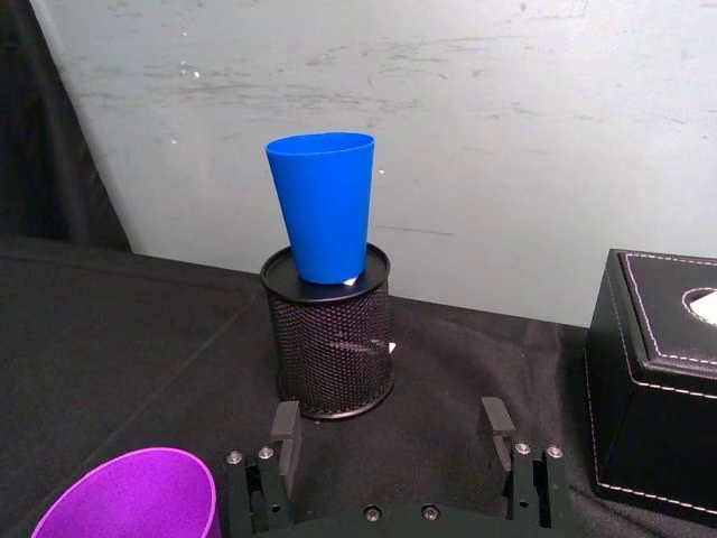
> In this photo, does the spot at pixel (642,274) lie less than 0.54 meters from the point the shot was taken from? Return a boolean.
true
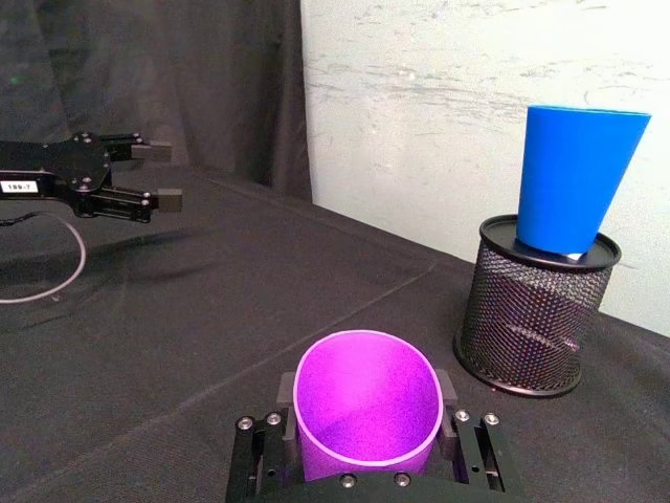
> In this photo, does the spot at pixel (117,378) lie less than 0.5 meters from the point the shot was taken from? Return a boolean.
true
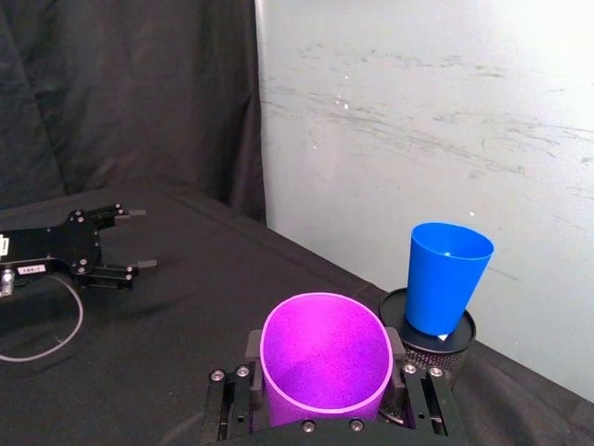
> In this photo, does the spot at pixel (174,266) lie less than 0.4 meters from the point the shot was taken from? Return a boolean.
false
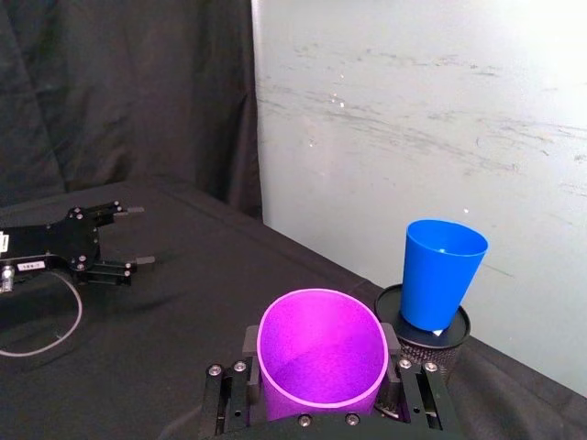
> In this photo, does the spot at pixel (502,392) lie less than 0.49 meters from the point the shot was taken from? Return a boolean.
true
